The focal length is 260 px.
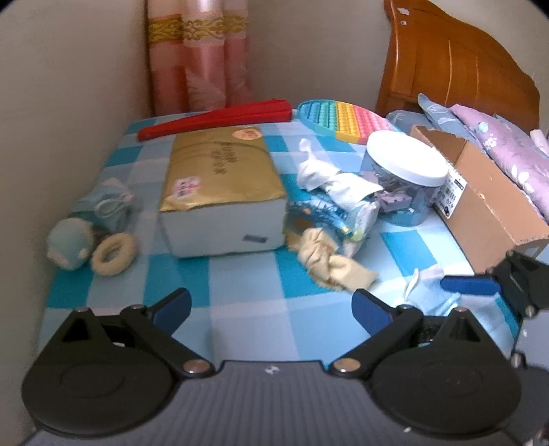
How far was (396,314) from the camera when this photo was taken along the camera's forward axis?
93 millimetres

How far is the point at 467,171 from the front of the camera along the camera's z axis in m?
0.344

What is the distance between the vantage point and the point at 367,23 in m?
0.861

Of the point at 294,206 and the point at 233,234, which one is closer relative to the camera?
the point at 233,234

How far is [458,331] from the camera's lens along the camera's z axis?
0.233 ft

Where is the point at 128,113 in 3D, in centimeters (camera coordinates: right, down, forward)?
(-28.5, -23.3, 41.3)

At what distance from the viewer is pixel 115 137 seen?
361mm

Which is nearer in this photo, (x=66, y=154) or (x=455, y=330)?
(x=455, y=330)

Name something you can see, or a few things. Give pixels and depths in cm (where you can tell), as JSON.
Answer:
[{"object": "cream ring", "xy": [115, 254]}, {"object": "open cardboard box", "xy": [487, 202]}, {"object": "rainbow pop toy", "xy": [343, 117], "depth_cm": 47.3}, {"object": "red folded fan", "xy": [220, 117], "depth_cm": 41.5}, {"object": "white lid", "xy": [406, 175], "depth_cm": 22.6}, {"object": "gold tissue pack", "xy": [220, 185], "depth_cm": 19.1}]

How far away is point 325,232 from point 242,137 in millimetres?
129

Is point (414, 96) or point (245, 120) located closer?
point (245, 120)

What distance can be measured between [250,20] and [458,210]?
1103mm

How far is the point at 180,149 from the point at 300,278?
166mm

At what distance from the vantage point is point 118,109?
0.361 meters

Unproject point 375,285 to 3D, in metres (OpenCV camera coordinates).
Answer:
(0.092, 0.049, 0.210)

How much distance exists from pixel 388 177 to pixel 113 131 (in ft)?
1.376

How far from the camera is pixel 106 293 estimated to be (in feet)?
0.605

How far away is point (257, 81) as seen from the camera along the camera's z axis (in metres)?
1.046
